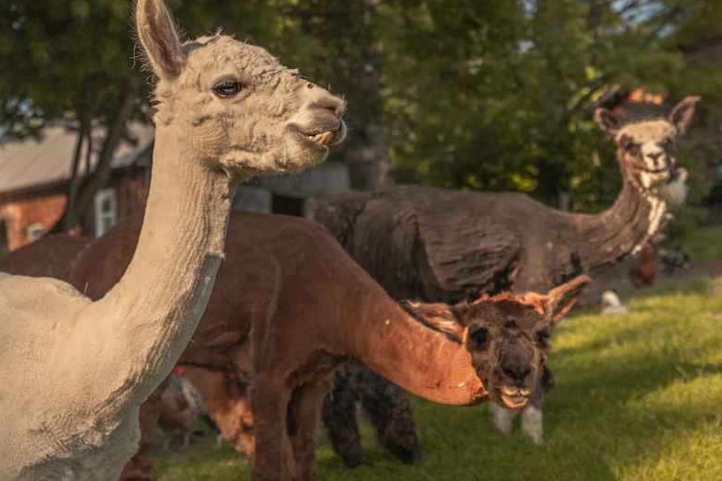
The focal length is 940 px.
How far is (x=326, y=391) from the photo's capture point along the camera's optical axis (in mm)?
5464

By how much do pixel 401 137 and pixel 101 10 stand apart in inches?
490

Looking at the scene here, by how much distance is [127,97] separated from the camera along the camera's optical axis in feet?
38.7

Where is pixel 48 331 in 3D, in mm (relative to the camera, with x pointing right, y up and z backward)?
(-1082, -315, -3241)

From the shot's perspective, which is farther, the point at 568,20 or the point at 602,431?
the point at 568,20

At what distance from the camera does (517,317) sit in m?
4.21

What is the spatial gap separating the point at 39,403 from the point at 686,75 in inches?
698

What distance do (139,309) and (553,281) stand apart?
5.82 m

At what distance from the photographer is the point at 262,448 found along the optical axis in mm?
4896

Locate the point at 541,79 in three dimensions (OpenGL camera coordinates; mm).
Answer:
(3359, 3009, -17676)

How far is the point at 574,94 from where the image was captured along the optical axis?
2002cm

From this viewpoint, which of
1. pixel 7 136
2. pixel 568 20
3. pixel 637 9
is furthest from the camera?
pixel 637 9

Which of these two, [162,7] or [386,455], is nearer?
[162,7]

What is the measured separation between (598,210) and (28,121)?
11265 mm

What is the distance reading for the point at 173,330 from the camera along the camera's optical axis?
2.94 metres

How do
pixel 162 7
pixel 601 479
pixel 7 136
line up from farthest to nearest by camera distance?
pixel 7 136 → pixel 601 479 → pixel 162 7

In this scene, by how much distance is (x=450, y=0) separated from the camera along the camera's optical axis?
15.4m

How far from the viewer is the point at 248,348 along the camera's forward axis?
528 centimetres

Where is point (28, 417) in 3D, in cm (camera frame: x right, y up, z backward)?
(-109, -58, -308)

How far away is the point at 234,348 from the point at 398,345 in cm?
121

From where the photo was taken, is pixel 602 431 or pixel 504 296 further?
pixel 602 431

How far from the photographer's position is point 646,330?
1238 cm

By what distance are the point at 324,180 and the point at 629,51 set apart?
6.41 m
